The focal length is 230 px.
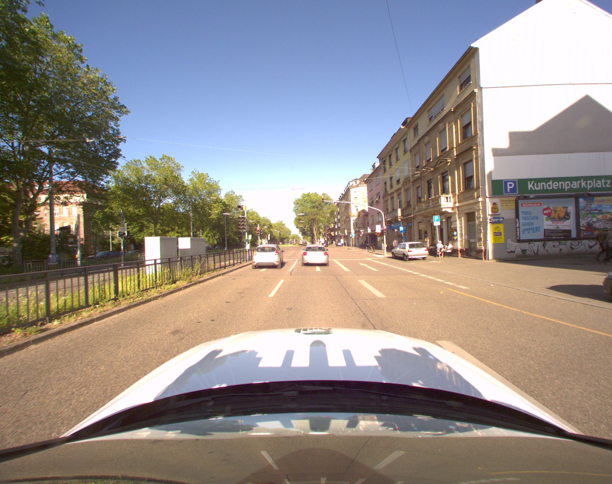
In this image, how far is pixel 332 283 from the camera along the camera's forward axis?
8.59 m

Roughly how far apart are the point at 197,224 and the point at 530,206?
5215 centimetres

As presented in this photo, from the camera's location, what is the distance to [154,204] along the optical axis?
40694 mm

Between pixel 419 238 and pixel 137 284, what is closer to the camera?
pixel 137 284

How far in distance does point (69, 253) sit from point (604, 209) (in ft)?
137

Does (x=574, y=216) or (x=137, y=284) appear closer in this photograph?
(x=137, y=284)

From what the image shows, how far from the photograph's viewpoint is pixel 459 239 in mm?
17533

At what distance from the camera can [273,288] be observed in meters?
7.59

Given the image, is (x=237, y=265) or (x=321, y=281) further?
(x=237, y=265)

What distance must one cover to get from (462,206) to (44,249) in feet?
117

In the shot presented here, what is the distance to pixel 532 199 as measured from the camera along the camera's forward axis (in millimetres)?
14805

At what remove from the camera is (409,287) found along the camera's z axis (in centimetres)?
776

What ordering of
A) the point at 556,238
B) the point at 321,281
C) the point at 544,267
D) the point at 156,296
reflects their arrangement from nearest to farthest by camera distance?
the point at 156,296 < the point at 321,281 < the point at 544,267 < the point at 556,238

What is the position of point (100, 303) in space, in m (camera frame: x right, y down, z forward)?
(-4.70, 1.39, 5.13)

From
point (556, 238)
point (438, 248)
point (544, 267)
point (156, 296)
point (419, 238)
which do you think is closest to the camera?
point (156, 296)

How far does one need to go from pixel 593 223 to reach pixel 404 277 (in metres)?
15.3

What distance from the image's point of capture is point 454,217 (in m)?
18.0

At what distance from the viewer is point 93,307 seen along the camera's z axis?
491 centimetres

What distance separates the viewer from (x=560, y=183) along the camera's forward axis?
48.7 feet

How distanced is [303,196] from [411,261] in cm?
6211

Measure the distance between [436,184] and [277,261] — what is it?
633 inches

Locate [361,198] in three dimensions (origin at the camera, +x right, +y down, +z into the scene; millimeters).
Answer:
(13063, -10579, 58242)

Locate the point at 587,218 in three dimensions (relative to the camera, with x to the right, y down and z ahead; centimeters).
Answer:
(1786, -138, 1477)
